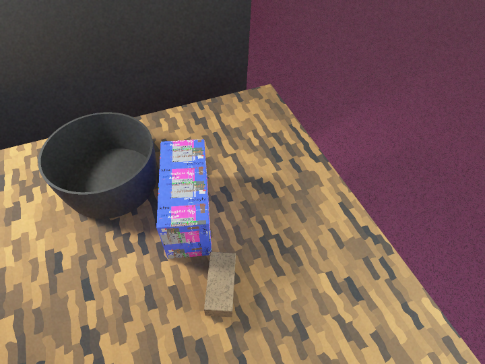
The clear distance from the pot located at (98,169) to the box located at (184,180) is 1.9 cm.
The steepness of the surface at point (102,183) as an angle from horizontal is 0 degrees.
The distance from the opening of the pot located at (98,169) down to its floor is 9.9 cm.
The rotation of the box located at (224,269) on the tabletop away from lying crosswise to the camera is 87 degrees.
